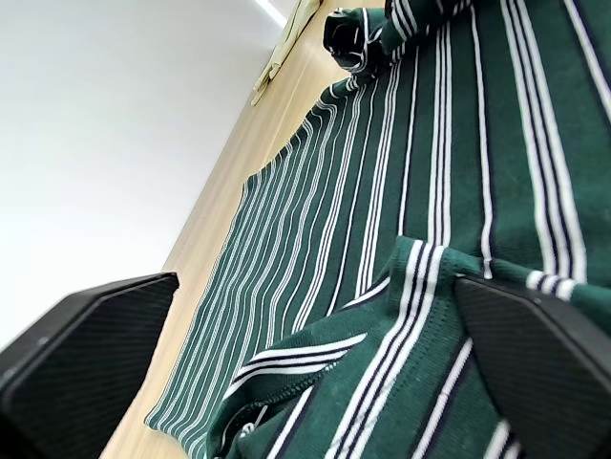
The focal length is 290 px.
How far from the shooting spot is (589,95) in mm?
95

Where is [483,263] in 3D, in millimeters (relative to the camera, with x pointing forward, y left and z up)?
(77, -46, -3)

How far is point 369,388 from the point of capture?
0.080 m

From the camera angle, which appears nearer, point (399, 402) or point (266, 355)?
point (399, 402)

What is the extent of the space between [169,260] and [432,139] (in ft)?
2.110

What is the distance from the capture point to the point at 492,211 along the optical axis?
105 millimetres

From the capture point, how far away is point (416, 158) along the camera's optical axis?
0.461 ft

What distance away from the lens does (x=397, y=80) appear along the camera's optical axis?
20.4cm

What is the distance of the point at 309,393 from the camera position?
0.298 ft

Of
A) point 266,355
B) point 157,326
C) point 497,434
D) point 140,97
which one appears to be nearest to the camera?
point 497,434

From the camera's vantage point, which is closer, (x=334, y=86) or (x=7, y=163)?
(x=334, y=86)

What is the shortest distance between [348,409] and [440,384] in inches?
1.01

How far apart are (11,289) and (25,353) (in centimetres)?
68.3

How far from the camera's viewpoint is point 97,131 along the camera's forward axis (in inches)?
25.14

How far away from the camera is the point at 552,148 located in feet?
0.321

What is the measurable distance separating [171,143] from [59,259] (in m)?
0.358

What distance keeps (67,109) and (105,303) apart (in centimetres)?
78.3

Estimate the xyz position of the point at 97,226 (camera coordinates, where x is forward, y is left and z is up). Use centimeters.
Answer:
(61.7, 45.1, 5.2)

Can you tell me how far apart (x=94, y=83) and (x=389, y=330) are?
85.2 centimetres

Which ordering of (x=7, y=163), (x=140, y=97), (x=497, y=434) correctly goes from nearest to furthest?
(x=497, y=434)
(x=7, y=163)
(x=140, y=97)

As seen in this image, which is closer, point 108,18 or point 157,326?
point 157,326

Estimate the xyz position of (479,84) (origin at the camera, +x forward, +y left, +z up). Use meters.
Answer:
(0.137, -0.081, 0.079)

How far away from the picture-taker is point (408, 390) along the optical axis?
0.244 ft
